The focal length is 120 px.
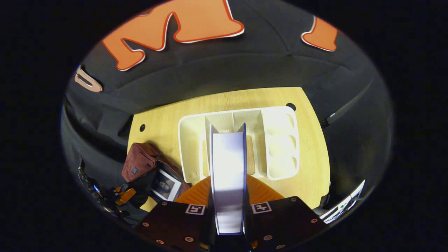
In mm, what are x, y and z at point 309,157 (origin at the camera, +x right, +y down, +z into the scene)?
(378, 147, 384)

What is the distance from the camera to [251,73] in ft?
1.17

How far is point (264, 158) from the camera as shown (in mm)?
310

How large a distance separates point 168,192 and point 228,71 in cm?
59.5

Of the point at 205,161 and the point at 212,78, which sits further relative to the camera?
the point at 205,161

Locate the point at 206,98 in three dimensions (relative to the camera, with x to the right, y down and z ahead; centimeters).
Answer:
(-9.4, -17.9, 56.3)

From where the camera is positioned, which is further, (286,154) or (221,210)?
(286,154)

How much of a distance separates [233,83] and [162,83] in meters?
0.28

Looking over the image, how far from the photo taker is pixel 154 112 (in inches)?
22.80

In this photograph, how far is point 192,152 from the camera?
0.40 metres

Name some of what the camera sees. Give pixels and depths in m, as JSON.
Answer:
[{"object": "bookshelf", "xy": [280, 140], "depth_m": 0.284}, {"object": "schoolbag", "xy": [138, 161], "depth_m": 0.388}]

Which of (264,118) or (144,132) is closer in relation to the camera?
(264,118)

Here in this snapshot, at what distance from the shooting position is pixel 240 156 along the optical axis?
0.389ft

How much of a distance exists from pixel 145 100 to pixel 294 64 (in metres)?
0.65

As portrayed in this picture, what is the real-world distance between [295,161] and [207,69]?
16.05 inches

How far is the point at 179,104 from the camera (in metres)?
0.57

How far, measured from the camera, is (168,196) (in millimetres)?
370

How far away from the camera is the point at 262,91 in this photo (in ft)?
1.78
